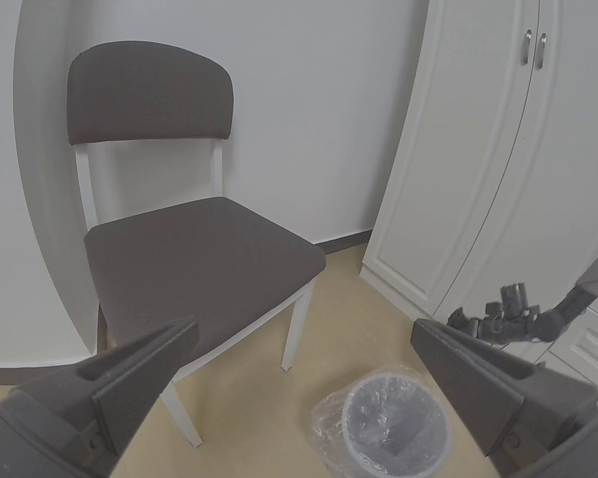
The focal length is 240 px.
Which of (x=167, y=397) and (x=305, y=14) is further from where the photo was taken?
(x=305, y=14)

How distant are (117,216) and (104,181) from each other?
115 millimetres

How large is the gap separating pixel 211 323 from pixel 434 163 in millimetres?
814

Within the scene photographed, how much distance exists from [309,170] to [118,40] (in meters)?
0.765

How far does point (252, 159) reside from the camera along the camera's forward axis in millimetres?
767

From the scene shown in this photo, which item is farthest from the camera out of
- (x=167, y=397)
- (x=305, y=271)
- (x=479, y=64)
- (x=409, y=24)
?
(x=409, y=24)

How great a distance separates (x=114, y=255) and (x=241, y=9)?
27.43 inches

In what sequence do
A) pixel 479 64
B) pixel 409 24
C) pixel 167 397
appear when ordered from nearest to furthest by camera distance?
pixel 167 397
pixel 479 64
pixel 409 24

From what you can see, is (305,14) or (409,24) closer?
(305,14)

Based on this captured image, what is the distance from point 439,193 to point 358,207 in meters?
0.515

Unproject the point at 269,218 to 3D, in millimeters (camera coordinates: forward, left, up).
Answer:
(942, 117, 80)

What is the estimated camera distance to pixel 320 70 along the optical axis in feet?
2.318

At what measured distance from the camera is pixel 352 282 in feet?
3.672

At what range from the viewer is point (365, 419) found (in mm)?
445

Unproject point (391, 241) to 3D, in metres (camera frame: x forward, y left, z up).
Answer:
(0.953, -0.384, -0.016)

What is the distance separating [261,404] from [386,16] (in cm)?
145.2

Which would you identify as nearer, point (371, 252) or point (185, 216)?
point (185, 216)

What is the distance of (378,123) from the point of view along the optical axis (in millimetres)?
991

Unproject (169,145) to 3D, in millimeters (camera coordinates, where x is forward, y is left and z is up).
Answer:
(590, 368, 255)

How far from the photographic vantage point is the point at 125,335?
0.245 meters

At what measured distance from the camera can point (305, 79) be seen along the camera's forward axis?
2.293ft

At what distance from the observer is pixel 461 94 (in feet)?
1.911

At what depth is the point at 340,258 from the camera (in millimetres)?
1274
